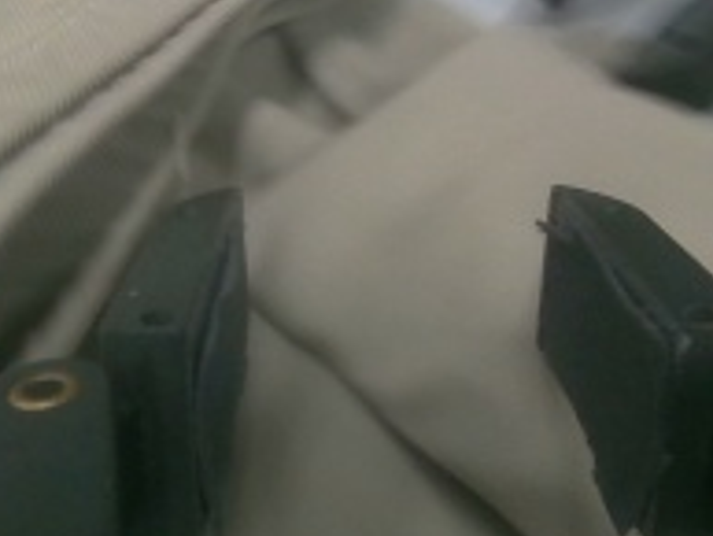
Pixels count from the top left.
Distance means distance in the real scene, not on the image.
A straight line from the spot at pixel (644, 523) to the spot at pixel (42, 60) would be 0.09 m long.
The z-distance from the camera to the spot at pixel (42, 60) is 0.10 m.
As far as I can tell, the spot at pixel (190, 149) is 0.11 m from the camera.
The estimated distance from the spot at pixel (581, 378) to the spot at pixel (555, 293) is 0.01 m.
Seen from the camera, of the spot at pixel (267, 142) and the spot at pixel (644, 523) the further one is the spot at pixel (267, 142).
The camera depth at the spot at pixel (533, 293) is 0.10 m.
The spot at pixel (555, 293) has a depth from the camera of 0.09 m.
